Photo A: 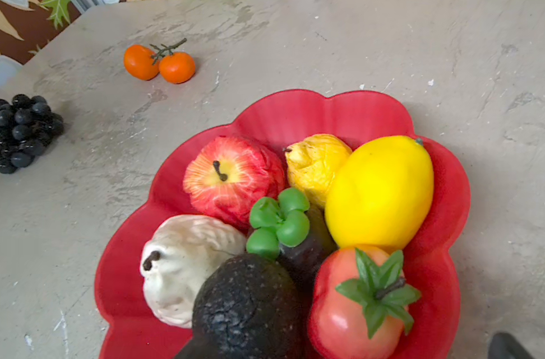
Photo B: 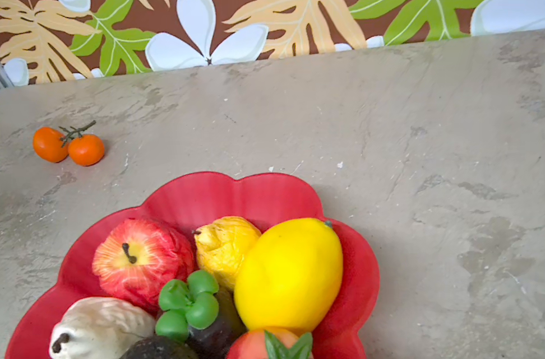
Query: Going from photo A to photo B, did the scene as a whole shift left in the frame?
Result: yes
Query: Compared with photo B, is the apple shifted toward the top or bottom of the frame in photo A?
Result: top
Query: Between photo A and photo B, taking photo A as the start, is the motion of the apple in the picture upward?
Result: no
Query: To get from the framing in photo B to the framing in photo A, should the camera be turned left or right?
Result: left
